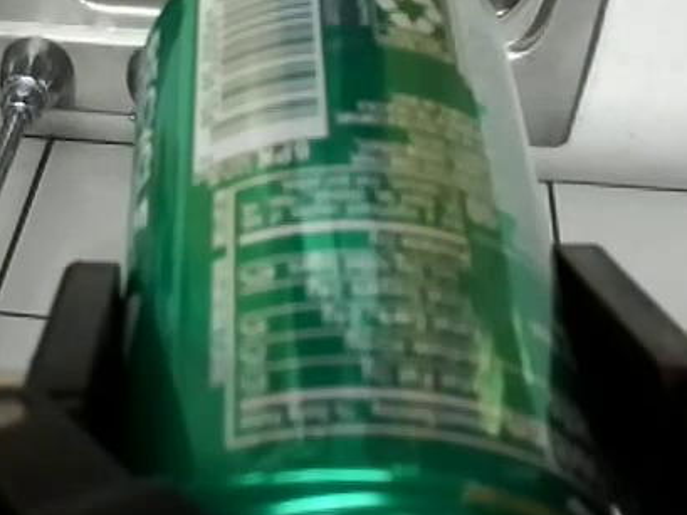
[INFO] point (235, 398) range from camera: 5.0 inches
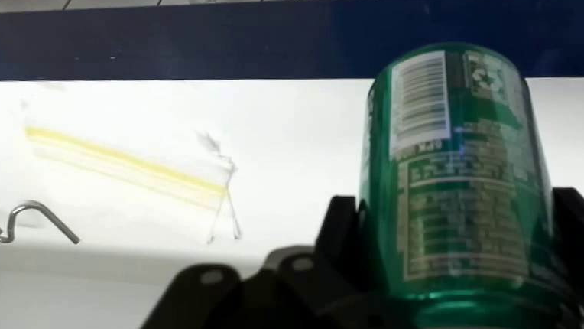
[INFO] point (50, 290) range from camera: 26.4 inches
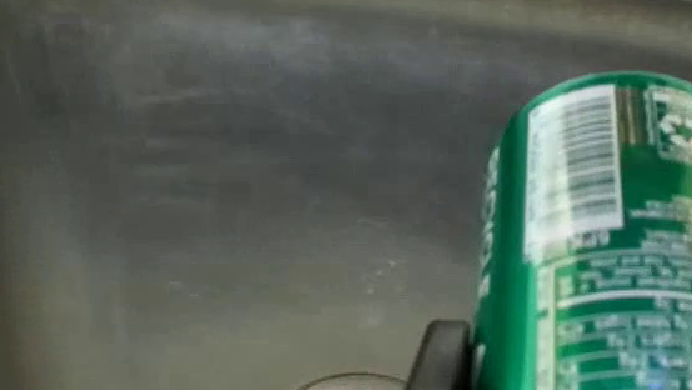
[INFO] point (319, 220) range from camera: 16.9 inches
